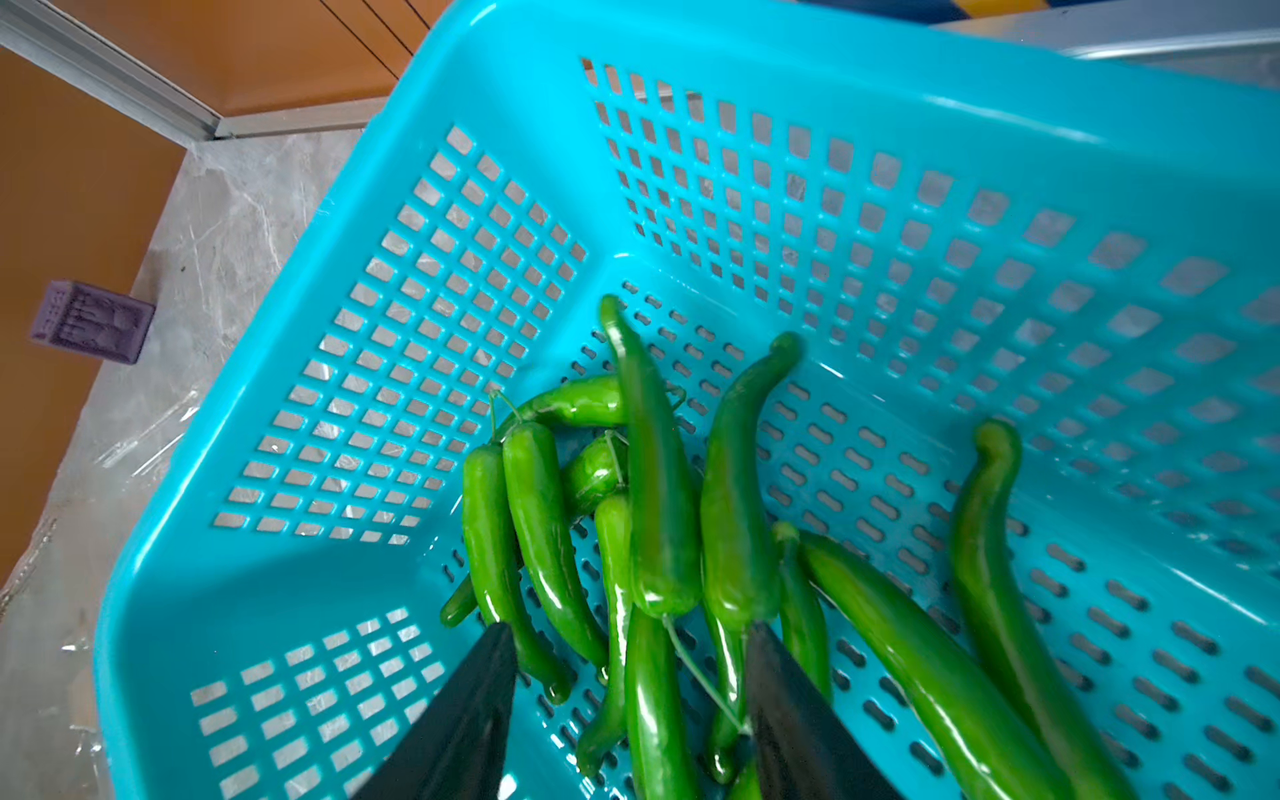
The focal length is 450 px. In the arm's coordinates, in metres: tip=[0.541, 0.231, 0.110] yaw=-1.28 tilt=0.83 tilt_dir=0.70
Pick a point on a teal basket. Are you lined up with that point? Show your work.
Teal basket: pixel (277, 415)
Going straight down, the gripper lands at: (679, 619)
Gap right in the image ~ -0.145 m
Gap up in the image ~ 0.059 m
Image right, in the arm's axes = (cos(yaw), sin(yaw)) = (cos(-1.28), sin(-1.28)) = (0.287, -0.958)
Image up, in the arm's axes = (-sin(yaw), cos(yaw)) = (0.958, 0.287)
Move = gap right * image right + gap up * image up = -0.145 * (0.287, -0.958) + 0.059 * (0.958, 0.287) = (0.015, 0.156) m
New position = tip + move = (0.541, 0.231) + (0.015, 0.156) = (0.556, 0.387) m
Length of the move = sqrt(0.015**2 + 0.156**2) = 0.157 m
Lined up (within 0.02 m)? 0.157 >= 0.02, so no
